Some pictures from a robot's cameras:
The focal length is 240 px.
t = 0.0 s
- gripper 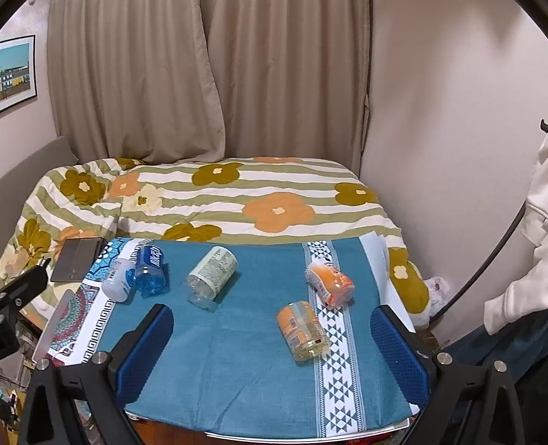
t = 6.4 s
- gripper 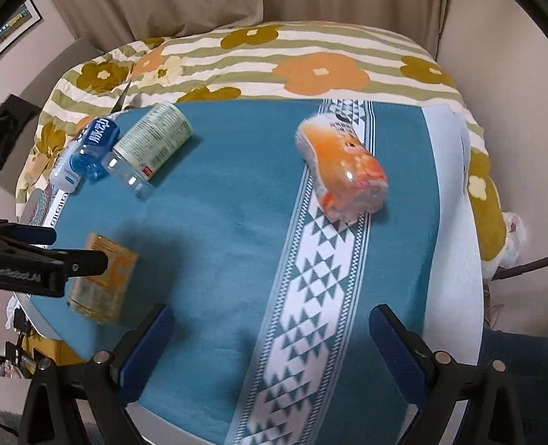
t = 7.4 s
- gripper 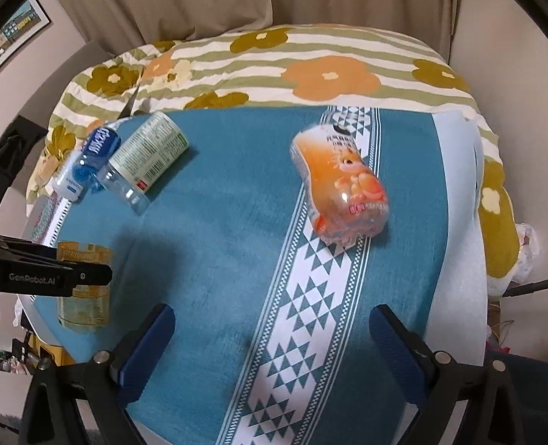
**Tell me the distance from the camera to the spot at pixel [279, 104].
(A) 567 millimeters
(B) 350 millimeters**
(A) 567 millimeters

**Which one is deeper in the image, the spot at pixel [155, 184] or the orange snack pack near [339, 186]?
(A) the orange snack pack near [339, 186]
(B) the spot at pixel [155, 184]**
(B) the spot at pixel [155, 184]

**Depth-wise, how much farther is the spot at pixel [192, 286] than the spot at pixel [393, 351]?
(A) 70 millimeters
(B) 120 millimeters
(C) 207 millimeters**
(B) 120 millimeters

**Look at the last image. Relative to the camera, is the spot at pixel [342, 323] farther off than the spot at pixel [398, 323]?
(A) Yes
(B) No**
(A) Yes

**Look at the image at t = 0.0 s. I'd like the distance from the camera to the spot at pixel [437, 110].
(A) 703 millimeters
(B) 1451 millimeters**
(A) 703 millimeters

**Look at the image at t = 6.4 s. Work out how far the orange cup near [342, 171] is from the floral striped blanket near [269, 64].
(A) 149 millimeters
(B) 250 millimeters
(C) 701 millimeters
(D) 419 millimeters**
(C) 701 millimeters

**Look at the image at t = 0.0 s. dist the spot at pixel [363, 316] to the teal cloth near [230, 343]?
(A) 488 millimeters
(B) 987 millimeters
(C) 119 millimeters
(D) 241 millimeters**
(D) 241 millimeters

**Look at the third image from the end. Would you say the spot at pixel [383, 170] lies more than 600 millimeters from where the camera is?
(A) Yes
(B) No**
(A) Yes

